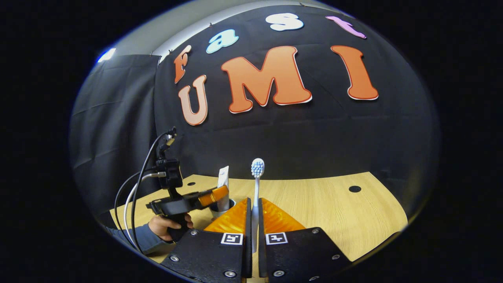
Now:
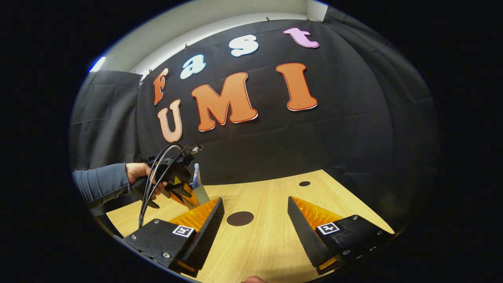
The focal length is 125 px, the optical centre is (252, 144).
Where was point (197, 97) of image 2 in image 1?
[229, 71]
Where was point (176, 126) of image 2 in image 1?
[200, 106]
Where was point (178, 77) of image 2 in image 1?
[204, 52]
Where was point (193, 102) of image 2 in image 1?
[223, 78]
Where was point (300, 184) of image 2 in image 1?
[350, 189]
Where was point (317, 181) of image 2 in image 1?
[367, 186]
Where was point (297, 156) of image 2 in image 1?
[349, 155]
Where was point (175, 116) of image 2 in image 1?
[200, 94]
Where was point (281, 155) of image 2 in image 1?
[333, 152]
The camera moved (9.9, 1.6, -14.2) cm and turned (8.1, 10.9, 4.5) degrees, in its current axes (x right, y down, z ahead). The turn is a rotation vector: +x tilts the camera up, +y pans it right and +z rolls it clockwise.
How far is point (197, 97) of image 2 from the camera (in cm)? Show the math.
In image 1: (229, 71)
Lens distortion: too large to triangulate
Depth by eye ≈ 66.5 cm
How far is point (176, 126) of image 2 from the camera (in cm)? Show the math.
In image 1: (200, 106)
Lens distortion: too large to triangulate
Depth by eye ≈ 73.2 cm
